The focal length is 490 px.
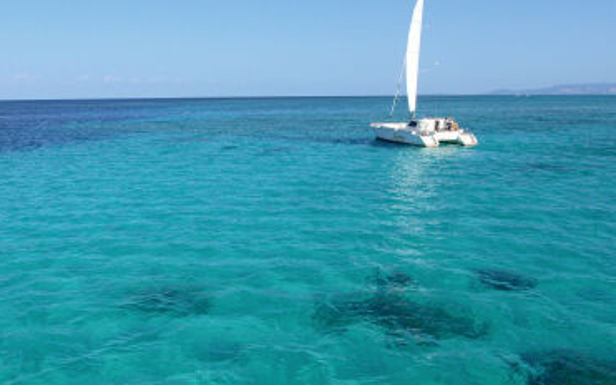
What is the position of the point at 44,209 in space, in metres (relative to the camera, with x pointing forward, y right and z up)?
(20.26, -11.26, -0.76)

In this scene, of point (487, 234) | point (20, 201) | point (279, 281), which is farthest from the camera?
point (20, 201)

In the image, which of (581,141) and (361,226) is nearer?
(361,226)

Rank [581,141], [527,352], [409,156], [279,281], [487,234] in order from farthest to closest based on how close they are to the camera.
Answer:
[581,141]
[409,156]
[487,234]
[279,281]
[527,352]

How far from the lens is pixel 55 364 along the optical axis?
28.4 feet

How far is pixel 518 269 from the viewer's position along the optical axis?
541 inches

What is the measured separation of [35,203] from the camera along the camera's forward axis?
70.6ft

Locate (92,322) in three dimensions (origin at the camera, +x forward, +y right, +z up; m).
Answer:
(10.20, -4.67, -2.82)

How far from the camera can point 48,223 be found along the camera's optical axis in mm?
18177

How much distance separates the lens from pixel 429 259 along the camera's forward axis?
14513 millimetres

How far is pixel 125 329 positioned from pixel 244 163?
2564 cm

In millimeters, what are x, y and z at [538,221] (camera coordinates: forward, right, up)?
(18721, 8400, -1121)

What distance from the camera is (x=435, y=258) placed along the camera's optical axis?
48.1ft

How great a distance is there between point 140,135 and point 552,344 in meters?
57.9

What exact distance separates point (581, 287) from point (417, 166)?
20.8 m

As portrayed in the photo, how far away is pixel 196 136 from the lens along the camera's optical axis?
57.5 metres

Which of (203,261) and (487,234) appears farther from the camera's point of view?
(487,234)

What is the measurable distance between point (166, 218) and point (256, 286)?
26.9 ft

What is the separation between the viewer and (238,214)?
19.8 m

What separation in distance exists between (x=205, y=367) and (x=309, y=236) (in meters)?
8.44

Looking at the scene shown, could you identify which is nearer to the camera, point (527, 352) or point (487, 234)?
point (527, 352)

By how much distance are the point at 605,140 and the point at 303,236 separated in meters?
43.4

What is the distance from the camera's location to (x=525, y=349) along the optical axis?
31.6 feet
